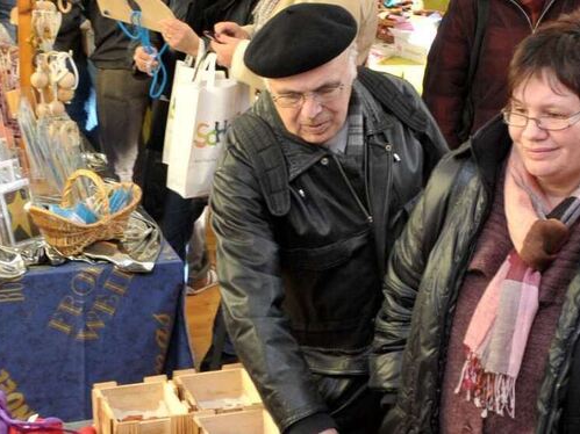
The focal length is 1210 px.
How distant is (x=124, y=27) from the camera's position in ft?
14.9

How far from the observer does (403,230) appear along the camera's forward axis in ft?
8.10

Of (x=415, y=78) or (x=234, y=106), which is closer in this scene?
(x=234, y=106)

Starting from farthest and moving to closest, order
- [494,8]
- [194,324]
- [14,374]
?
1. [194,324]
2. [494,8]
3. [14,374]

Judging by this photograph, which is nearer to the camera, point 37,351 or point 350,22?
point 350,22

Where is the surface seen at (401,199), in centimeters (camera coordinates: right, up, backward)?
(25, 4, -269)

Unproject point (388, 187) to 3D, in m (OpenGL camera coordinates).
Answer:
(0.22, 0.07, -2.66)

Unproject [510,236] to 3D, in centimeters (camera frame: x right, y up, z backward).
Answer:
(40, -3, -220)

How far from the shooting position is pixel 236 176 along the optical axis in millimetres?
2579

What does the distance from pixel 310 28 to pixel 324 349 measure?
0.73 metres

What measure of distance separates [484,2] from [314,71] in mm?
1640

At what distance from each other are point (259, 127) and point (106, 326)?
3.46 feet

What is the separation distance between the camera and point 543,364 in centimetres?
213

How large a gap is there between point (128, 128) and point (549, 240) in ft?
9.54

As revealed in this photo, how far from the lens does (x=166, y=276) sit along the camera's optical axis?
11.3 feet

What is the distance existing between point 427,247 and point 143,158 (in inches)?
95.5

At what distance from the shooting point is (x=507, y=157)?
7.52 ft

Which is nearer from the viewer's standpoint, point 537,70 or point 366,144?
point 537,70

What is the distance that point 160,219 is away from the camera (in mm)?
4606

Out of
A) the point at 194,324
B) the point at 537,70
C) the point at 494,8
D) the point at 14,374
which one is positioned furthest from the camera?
the point at 194,324

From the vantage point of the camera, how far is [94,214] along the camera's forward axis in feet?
11.1

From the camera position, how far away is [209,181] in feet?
12.1

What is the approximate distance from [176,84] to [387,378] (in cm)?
160
